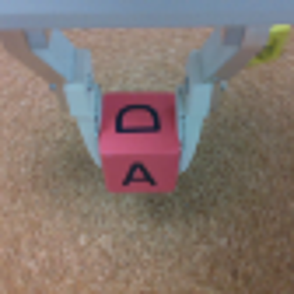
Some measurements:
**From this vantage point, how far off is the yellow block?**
~11.6 in

